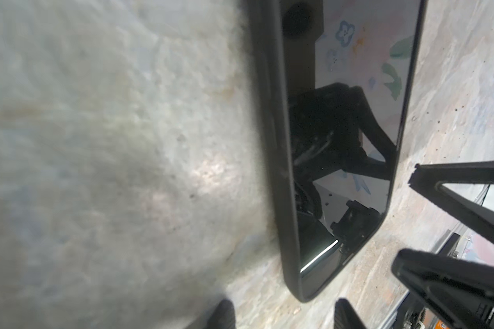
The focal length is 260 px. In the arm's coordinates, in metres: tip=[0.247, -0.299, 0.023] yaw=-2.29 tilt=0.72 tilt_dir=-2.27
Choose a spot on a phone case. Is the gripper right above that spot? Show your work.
Phone case: at (265, 85)
Where the gripper would land: (256, 286)
Gap right in the image ≈ 0.005 m
Gap up in the image ≈ 0.073 m
Image right, in the arm's axes = (cos(yaw), sin(yaw)) = (cos(-2.29), sin(-2.29)) = (-0.659, -0.752)
Image up, in the arm's axes = (-sin(yaw), cos(yaw)) = (0.752, -0.659)
Move = gap right * image right + gap up * image up = 0.005 * (-0.659, -0.752) + 0.073 * (0.752, -0.659) = (0.052, -0.052) m
New position = tip + move = (0.247, -0.299) + (0.052, -0.052) = (0.299, -0.351) m
Length of the move = sqrt(0.052^2 + (-0.052)^2) = 0.074 m
Lined up (within 0.02 m)? 0.074 >= 0.02, so no
